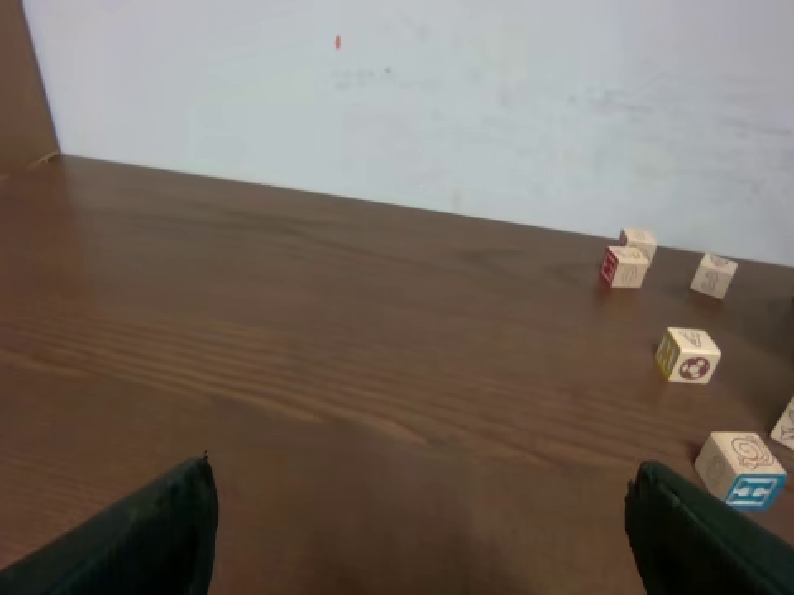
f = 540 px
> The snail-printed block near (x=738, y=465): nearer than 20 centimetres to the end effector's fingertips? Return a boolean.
False
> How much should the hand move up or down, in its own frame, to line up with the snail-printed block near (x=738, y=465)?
Down: 13.5 centimetres
